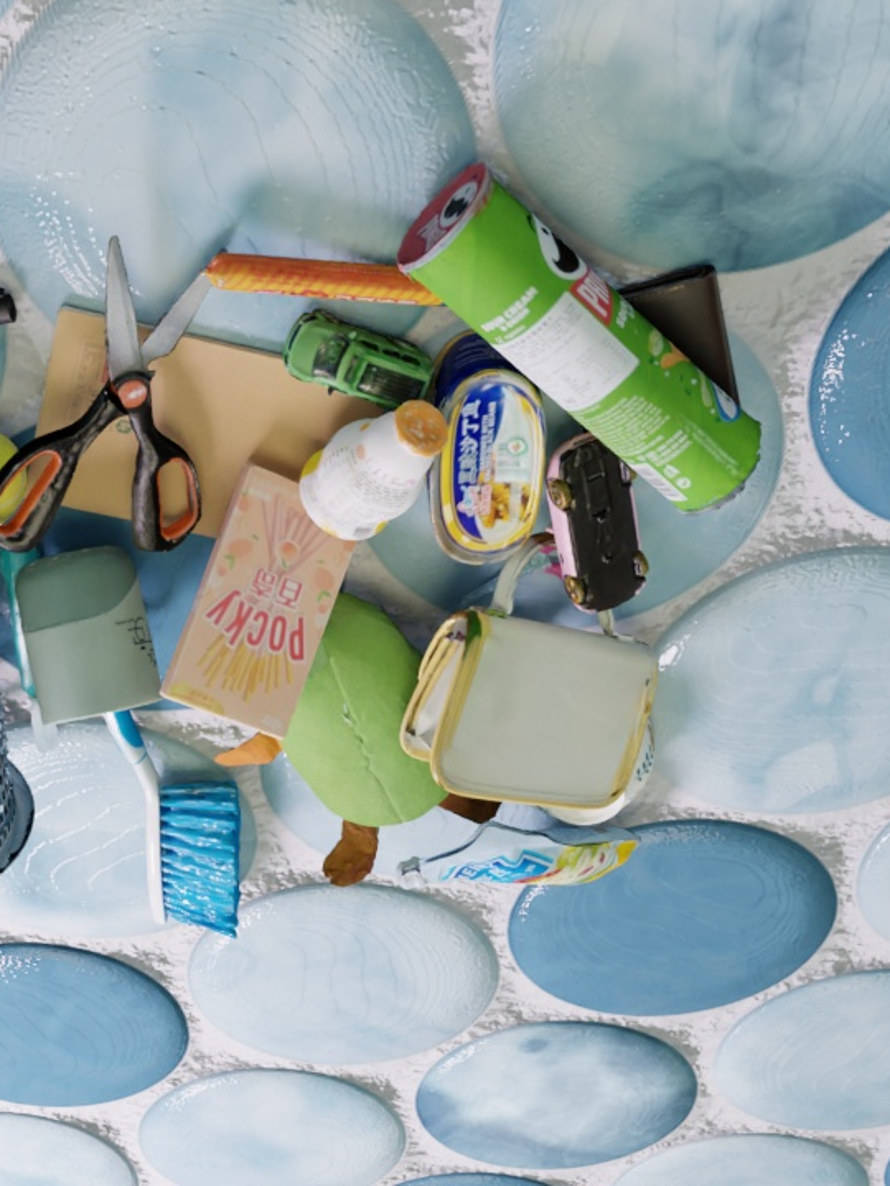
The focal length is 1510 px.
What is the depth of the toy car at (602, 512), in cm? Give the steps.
Edges: (580, 433), (609, 611)
True size: about 11.3 cm
Size in pixels = sqrt((609 - 580)^2 + (611 - 433)^2) = 180 px
Distance = focal length * true size / size in pixels = 1510 * 11.3 / 180 = 94.8 cm
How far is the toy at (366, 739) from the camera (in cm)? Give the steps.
Edges: (324, 628), (495, 813)
True size: about 17.9 cm
Size in pixels = sqrt((495 - 324)^2 + (813 - 628)^2) = 252 px
Distance = focal length * true size / size in pixels = 1510 * 17.9 / 252 = 107.3 cm
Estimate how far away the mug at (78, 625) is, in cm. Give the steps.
Edges: (69, 551), (101, 715)
True size: about 11.1 cm
Size in pixels = sqrt((101 - 69)^2 + (715 - 551)^2) = 167 px
Distance = focal length * true size / size in pixels = 1510 * 11.1 / 167 = 100.4 cm
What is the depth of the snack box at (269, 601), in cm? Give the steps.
Edges: (297, 483), (208, 713)
True size: about 15.7 cm
Size in pixels = sqrt((297 - 208)^2 + (713 - 483)^2) = 247 px
Distance = focal length * true size / size in pixels = 1510 * 15.7 / 247 = 96.0 cm
